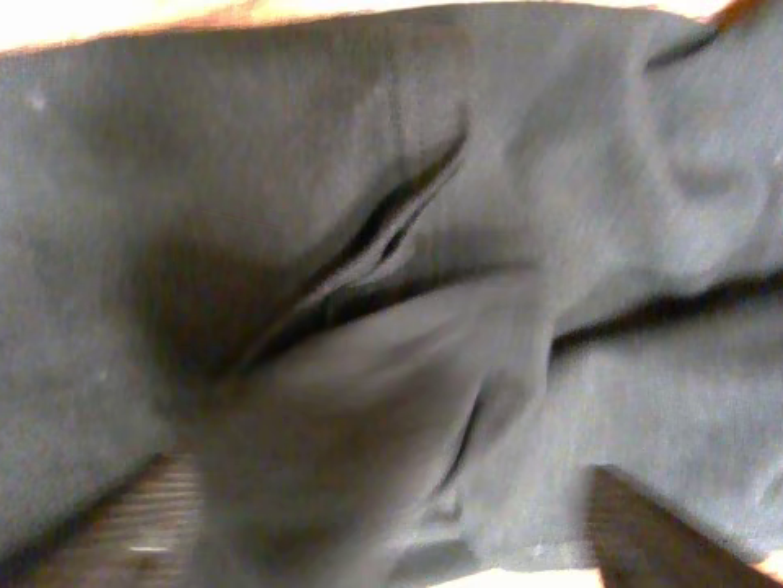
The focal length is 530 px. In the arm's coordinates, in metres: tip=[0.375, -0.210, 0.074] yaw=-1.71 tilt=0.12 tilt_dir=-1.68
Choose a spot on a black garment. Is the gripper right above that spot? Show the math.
Black garment: at (323, 237)
Where the gripper would land: (359, 304)
Offset right in the image ≈ -0.010 m
Offset up in the image ≈ 0.020 m
Image right, in the arm's axes = (cos(yaw), sin(yaw)) = (cos(-1.71), sin(-1.71)) = (-0.139, -0.990)
Image up, in the arm's axes = (-sin(yaw), cos(yaw)) = (0.990, -0.139)
Move = offset right × image right + offset up × image up = -0.010 × (-0.139, -0.990) + 0.020 × (0.990, -0.139) = (0.021, 0.007) m
Goal = tip + move = (0.375, -0.210) + (0.021, 0.007) = (0.396, -0.203) m
Distance to move = √(0.021² + 0.007²) = 0.022 m
Lined up (within 0.02 m)? 0.022 ≥ 0.02, so no
